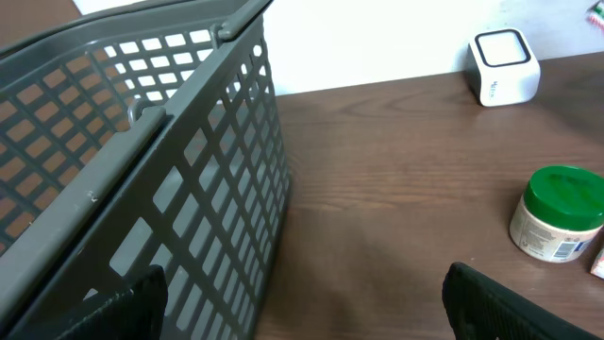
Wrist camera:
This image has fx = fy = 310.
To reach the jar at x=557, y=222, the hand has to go right.
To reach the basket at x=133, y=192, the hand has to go left.
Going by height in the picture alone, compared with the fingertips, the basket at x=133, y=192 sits higher.
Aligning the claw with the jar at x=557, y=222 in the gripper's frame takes 24 cm to the right and 10 cm down.
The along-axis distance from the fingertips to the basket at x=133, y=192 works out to 4 cm.
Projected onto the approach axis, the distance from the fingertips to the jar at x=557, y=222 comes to 16 cm.
